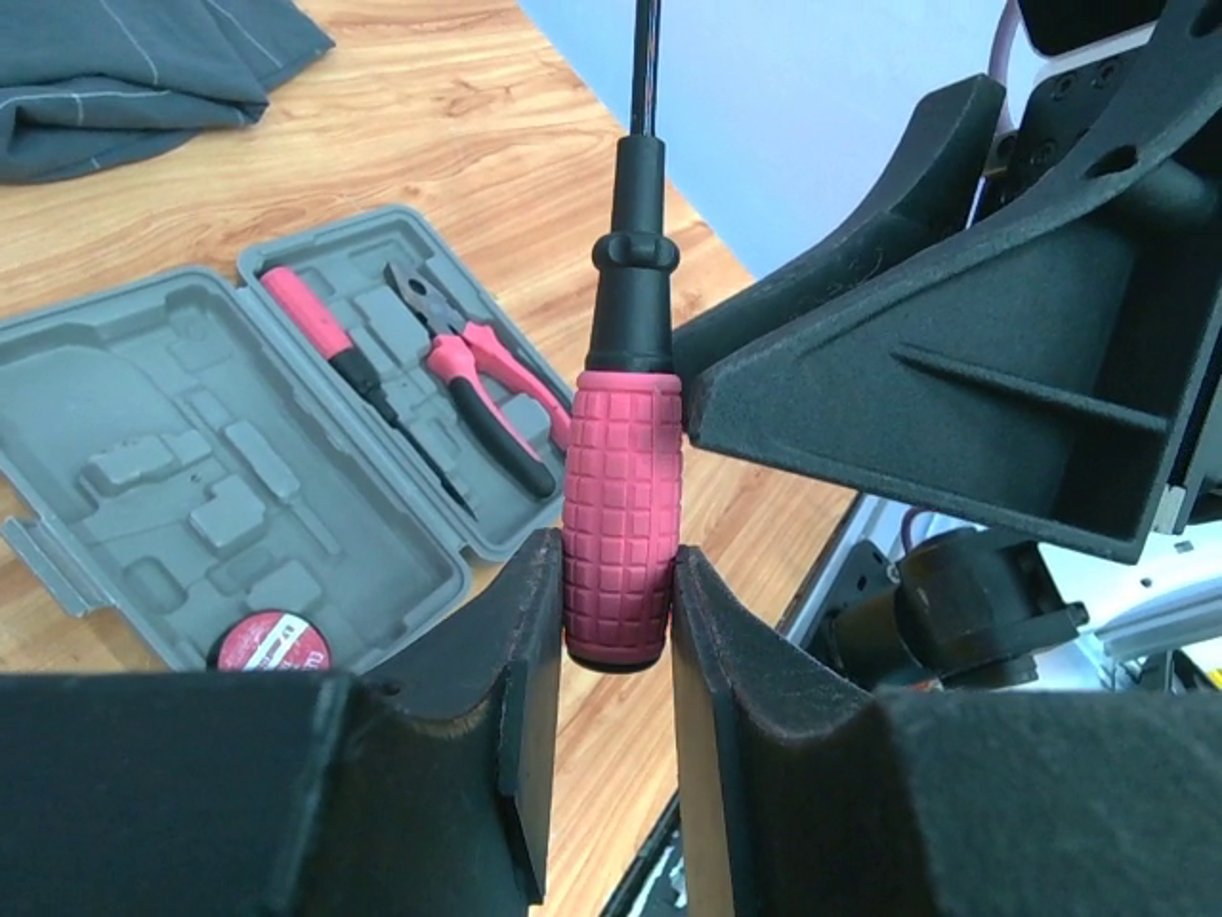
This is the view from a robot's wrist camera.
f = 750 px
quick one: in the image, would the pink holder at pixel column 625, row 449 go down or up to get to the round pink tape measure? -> Down
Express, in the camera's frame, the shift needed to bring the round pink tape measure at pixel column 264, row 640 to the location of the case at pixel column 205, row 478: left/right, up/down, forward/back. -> Left by 3.7 cm, up by 6.4 cm, forward by 2.4 cm
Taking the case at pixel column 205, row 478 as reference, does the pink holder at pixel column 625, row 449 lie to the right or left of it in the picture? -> Right
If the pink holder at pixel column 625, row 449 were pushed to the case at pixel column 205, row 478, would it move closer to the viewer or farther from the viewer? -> Farther
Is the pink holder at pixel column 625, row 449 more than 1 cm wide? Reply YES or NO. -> YES
